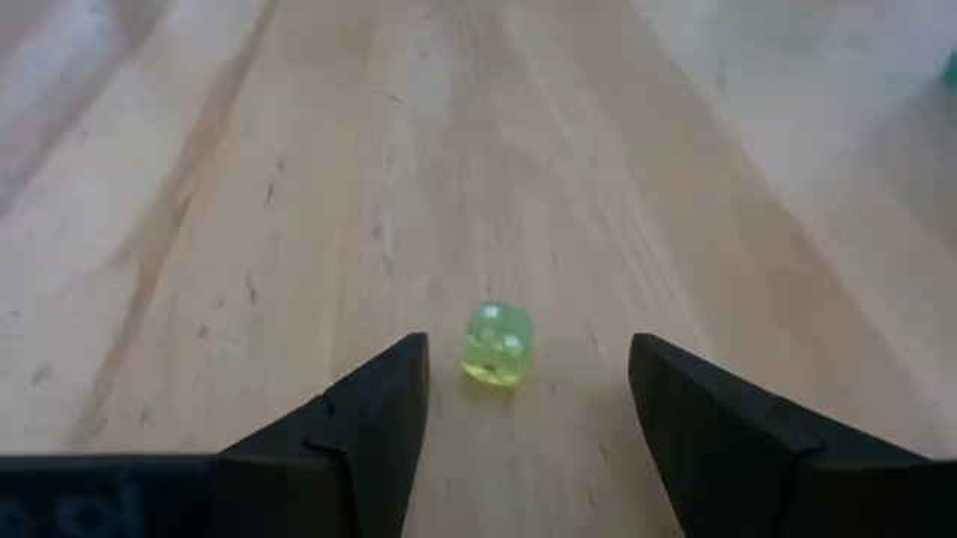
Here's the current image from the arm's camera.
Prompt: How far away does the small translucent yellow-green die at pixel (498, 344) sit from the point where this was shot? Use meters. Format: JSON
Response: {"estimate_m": 0.104}

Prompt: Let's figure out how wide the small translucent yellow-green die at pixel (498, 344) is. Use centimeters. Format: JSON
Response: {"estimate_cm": 1.4}

